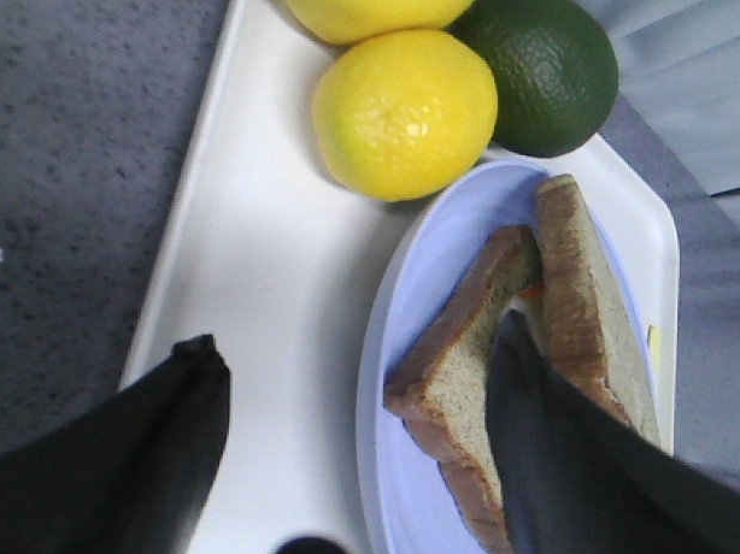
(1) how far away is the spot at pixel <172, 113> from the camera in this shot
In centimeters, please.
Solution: 18.6
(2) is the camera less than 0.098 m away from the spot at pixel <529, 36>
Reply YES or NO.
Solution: NO
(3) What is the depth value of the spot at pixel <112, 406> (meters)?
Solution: 0.085
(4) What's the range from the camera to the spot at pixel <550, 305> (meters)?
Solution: 0.216
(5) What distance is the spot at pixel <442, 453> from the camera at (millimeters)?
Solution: 226
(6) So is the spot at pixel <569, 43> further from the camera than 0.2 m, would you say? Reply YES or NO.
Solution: YES
